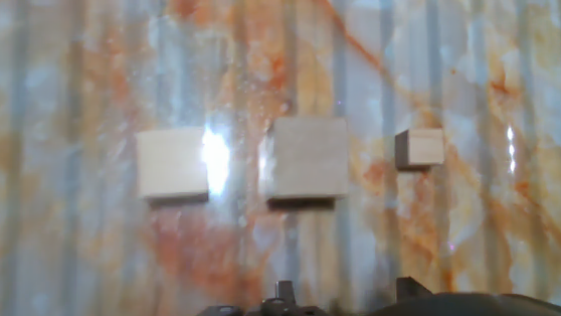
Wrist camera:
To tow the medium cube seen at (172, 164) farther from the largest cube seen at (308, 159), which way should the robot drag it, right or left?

left

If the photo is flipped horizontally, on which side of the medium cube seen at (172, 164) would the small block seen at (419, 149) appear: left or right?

left

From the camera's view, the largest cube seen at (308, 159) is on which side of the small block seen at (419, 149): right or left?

left

